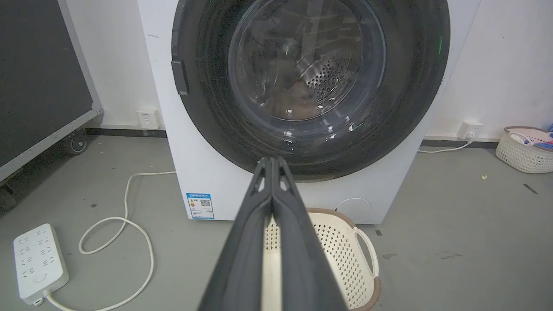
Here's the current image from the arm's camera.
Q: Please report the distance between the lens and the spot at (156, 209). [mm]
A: 723 millimetres from the camera.
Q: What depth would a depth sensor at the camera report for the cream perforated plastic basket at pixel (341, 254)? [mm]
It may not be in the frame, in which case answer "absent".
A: 555 millimetres or so.
